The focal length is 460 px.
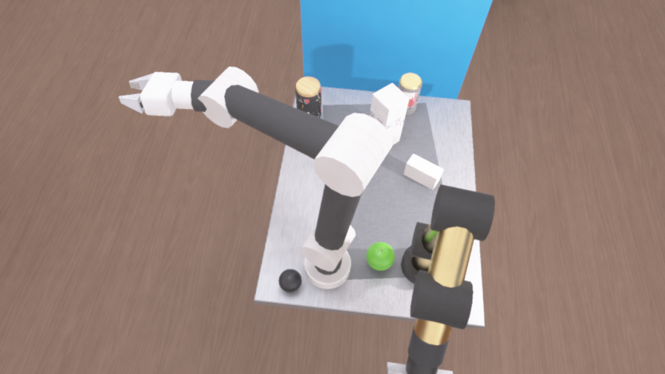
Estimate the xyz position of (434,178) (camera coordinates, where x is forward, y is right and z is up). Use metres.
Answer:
(1.252, 0.277, 0.023)

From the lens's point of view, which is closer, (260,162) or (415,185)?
(415,185)

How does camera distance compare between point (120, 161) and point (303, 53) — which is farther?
point (120, 161)

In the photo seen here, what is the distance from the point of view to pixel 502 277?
2161 millimetres

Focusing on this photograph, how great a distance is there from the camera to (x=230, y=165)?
2461 millimetres

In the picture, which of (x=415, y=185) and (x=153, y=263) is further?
(x=153, y=263)

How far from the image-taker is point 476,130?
2617 mm

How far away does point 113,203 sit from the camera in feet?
7.63

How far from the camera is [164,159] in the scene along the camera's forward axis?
247.3 centimetres

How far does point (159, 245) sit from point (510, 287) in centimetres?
166.4

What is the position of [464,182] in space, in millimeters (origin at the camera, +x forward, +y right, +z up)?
(1313, 377, 12)

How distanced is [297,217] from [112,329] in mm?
1267

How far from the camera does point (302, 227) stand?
1.23 m

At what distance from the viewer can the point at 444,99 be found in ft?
4.85

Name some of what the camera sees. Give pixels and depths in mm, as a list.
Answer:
- can (410, 90): 1340 mm
- ball (289, 280): 1094 mm
- jar (309, 96): 1313 mm
- box (390, 110): 1207 mm

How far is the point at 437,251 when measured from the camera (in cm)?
75.4

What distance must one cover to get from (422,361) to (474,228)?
0.800ft

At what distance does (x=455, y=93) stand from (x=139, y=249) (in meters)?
1.60
